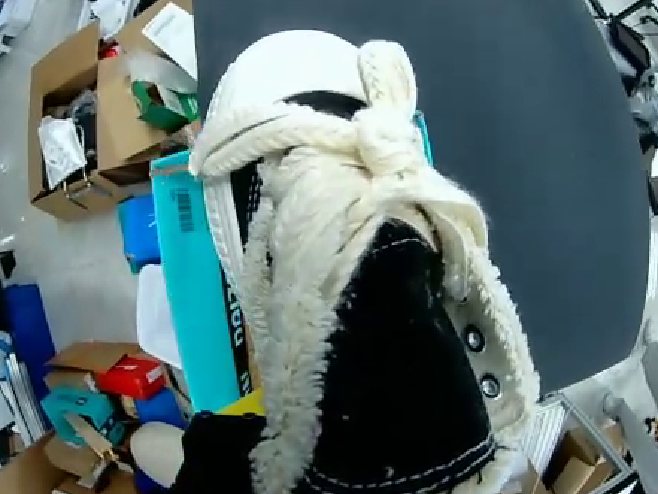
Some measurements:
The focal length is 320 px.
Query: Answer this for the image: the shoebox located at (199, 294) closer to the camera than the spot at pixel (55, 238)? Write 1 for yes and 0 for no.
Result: 1
